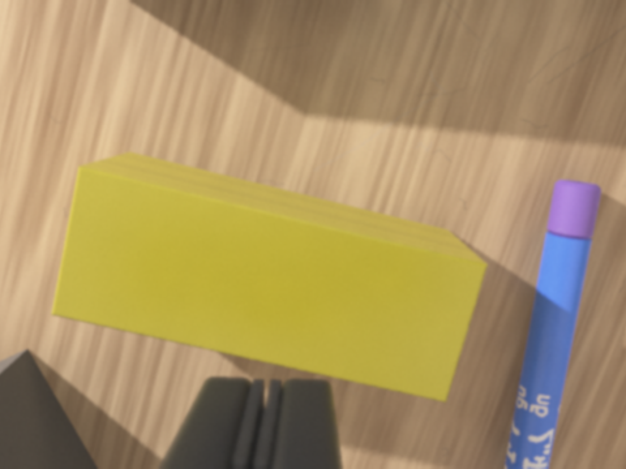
> In the actual world, the block at <266, 275> is how far from the spot at <622, 456>?
12.3 centimeters.
> Estimate, in the real 3D scene, the distance from the spot at <599, 272> to the marker at <552, 323>.
2.2 centimeters.
> How far is the spot at <622, 456> from me, looking through this camera?
18.8 centimeters.
> Out of the marker at <552, 323> and the block at <266, 275>, which is closer in?
The block.
> Judging from the image, how far is the spot at <427, 457> from the spot at <5, 223>?
12.8 centimeters.
> I want to know how far the spot at <427, 457> is from the camera.
18.8 centimeters.
> What's the camera depth reading for the spot at <511, 298>?
17.9 centimeters.
